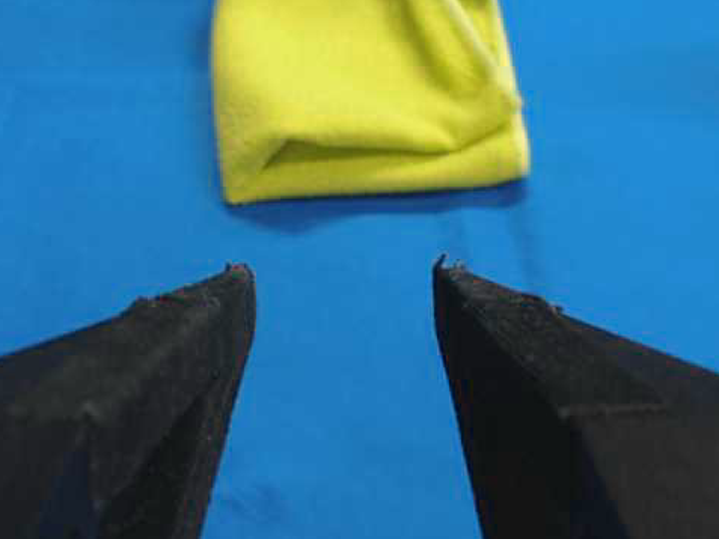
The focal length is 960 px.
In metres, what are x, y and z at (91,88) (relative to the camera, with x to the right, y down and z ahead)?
(-0.132, -0.089, 0.467)

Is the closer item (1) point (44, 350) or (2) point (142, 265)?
(1) point (44, 350)

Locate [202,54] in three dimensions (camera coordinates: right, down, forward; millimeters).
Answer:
(-80, -109, 485)

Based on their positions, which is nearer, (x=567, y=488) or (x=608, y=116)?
(x=567, y=488)

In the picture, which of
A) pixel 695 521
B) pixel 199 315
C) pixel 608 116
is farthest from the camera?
pixel 608 116

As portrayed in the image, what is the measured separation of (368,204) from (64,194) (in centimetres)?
13.3

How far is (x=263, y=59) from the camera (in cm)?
44.5

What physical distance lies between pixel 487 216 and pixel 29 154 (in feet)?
0.686

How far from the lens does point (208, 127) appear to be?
446 millimetres

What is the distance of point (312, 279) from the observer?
0.386 meters

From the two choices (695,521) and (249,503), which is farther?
(249,503)

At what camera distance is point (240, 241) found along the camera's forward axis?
0.399m

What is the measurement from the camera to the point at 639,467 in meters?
0.089

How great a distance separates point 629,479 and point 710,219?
1.117ft

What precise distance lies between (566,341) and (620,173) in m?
0.321

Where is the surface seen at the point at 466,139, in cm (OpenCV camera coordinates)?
(4.6, -5.6, 41.4)

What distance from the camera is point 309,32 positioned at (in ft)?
1.534

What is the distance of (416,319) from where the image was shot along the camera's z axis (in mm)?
373

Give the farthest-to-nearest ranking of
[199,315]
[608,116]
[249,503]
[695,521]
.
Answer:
[608,116] → [249,503] → [199,315] → [695,521]

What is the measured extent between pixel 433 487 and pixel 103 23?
12.40 inches

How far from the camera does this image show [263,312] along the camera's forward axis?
1.233ft

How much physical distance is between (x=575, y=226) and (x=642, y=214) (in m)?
0.030

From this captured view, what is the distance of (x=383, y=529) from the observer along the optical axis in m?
0.321
